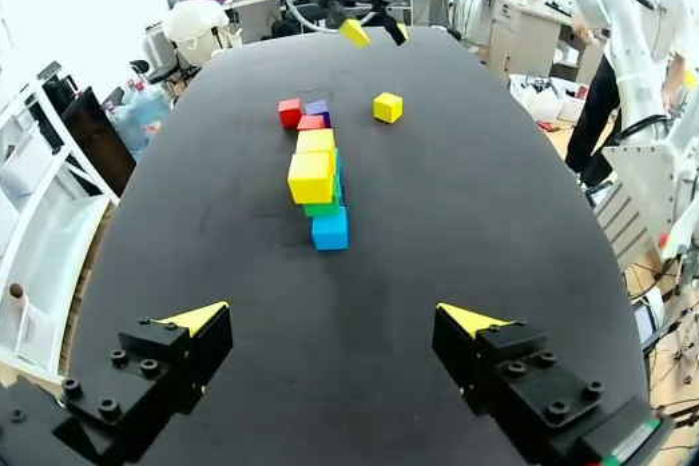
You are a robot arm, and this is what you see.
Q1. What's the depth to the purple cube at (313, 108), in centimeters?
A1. about 37.4 centimeters

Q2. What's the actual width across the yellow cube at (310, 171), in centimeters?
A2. about 3.4 centimeters

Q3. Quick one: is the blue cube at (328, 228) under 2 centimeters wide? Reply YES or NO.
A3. NO

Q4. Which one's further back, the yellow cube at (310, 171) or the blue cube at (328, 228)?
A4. the blue cube

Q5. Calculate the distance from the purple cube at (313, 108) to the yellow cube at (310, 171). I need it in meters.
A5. about 0.195 meters

